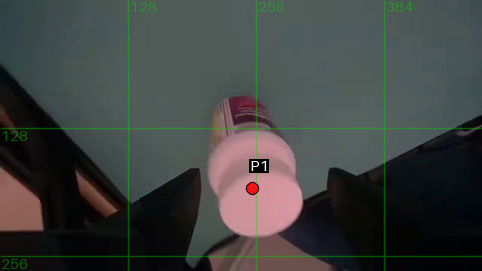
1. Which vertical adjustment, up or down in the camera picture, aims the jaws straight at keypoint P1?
down
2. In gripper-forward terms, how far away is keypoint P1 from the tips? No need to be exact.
~22 mm
